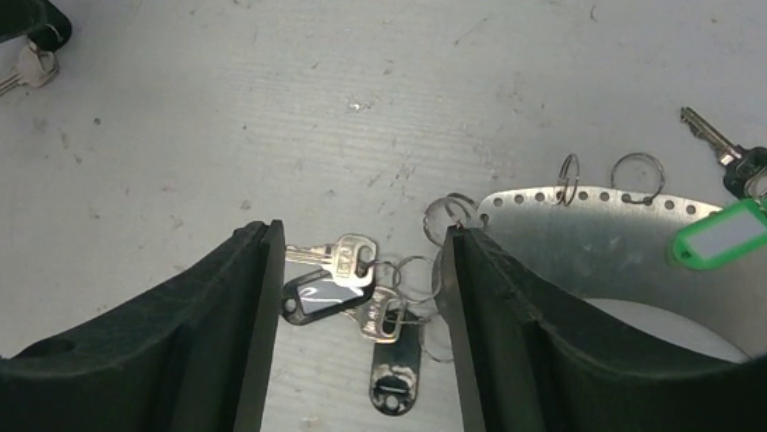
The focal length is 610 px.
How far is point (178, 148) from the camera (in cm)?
31.0
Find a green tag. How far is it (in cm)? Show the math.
Position in the image: (749, 222)
Edges: (719, 212), (740, 256)
Span in the image = √((740 − 719)² + (256 − 212)²) = 49 px
Actual span ≈ 2.0 cm
Depth = focal length × actual span / span in the image = 610 × 2.0 / 49 = 24.9 cm
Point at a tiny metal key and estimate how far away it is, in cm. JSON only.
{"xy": [753, 162], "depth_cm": 26.8}
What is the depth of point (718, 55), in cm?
27.7
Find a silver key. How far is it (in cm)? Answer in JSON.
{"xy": [38, 67], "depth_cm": 32.5}
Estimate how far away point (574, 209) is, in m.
0.278
